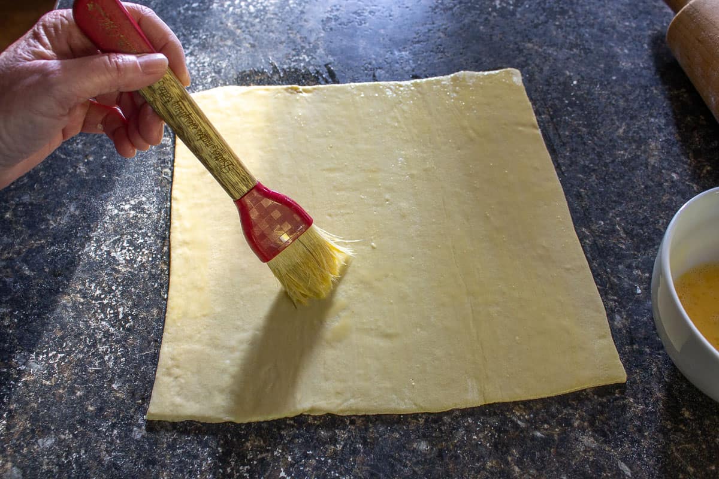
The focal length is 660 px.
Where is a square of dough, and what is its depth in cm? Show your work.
Position in the image: (410, 273)
Edge pixels: (172, 284), (575, 234)
Span in the image = sqrt((575 - 172)^2 + (284 - 234)^2) = 406 px
Physical span ≈ 24.0 cm
Depth = focal length * physical span / span in the image = 660 * 24.0 / 406 = 39.0 cm
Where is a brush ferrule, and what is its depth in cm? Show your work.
Position in the image: (270, 220)
Edge pixels: (247, 193), (290, 244)
Span in the image = sqrt((290 - 247)^2 + (244 - 193)^2) = 67 px
Physical span ≈ 3.7 cm
Depth = focal length * physical span / span in the image = 660 * 3.7 / 67 = 36.4 cm
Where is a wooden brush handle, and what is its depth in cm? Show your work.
Position in the image: (198, 134)
Edge pixels: (157, 82), (245, 191)
Span in the image = sqrt((245 - 157)^2 + (191 - 82)^2) = 140 px
Physical span ≈ 7.1 cm
Depth = focal length * physical span / span in the image = 660 * 7.1 / 140 = 33.5 cm
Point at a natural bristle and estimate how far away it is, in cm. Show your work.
Position in the image: (310, 265)
Edge pixels: (284, 288), (339, 238)
Span in the image = sqrt((339 - 284)^2 + (288 - 238)^2) = 74 px
Physical span ≈ 4.2 cm
Depth = focal length * physical span / span in the image = 660 * 4.2 / 74 = 37.5 cm
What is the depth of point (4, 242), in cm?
42.0
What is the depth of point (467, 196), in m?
0.414
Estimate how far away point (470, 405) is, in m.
0.350
